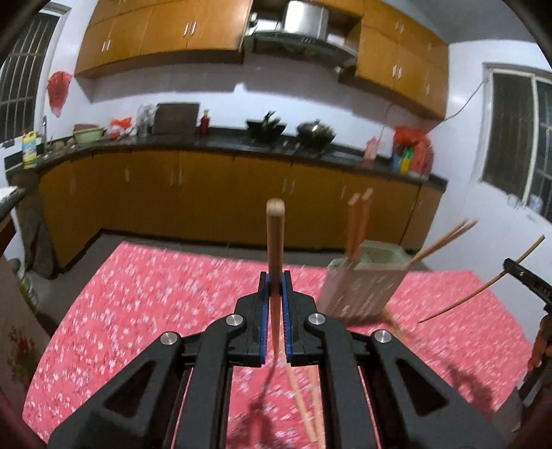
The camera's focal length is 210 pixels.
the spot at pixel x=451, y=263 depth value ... 146 centimetres
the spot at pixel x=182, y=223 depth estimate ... 147 centimetres
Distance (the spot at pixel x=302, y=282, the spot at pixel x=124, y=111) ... 221 centimetres
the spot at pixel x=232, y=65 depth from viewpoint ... 147 centimetres
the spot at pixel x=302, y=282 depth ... 45 centimetres
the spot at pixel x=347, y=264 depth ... 28 centimetres
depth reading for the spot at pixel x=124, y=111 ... 147 centimetres
